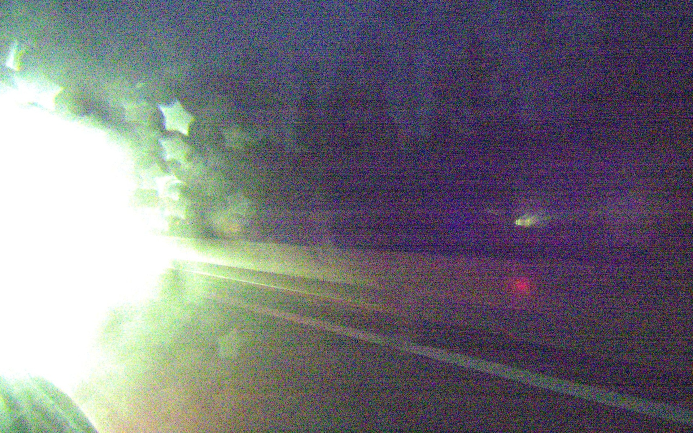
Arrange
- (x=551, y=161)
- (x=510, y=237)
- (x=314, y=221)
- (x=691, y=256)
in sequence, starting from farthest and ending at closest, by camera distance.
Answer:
(x=551, y=161) → (x=314, y=221) → (x=510, y=237) → (x=691, y=256)

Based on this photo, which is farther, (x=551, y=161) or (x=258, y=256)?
(x=551, y=161)

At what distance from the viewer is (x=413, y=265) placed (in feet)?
17.8

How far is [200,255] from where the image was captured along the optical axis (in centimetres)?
963

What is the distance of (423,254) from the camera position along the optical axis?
5.38m

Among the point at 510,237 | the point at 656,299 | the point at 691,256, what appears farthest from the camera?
the point at 510,237

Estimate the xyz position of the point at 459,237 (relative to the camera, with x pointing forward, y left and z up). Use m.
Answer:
(6.71, -2.20, -0.40)

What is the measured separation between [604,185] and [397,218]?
93.3 ft

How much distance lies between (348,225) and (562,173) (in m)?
28.8

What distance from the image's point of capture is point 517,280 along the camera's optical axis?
449 centimetres

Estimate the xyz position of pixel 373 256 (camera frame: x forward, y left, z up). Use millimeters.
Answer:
(5948, -541, -652)

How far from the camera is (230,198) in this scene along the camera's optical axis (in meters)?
63.7

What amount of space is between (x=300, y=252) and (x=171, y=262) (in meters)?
5.46

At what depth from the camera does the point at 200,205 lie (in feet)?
262

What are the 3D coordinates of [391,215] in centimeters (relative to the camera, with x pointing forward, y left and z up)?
(774, -109, 0)

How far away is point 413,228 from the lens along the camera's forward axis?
6.89m

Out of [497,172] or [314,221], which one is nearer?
[314,221]

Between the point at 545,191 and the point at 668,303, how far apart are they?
102 feet

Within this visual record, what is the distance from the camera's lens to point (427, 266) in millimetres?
5328

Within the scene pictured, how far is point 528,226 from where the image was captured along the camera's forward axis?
605 cm

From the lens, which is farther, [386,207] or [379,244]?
[386,207]

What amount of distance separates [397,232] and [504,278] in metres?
2.51

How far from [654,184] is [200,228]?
99.8 ft
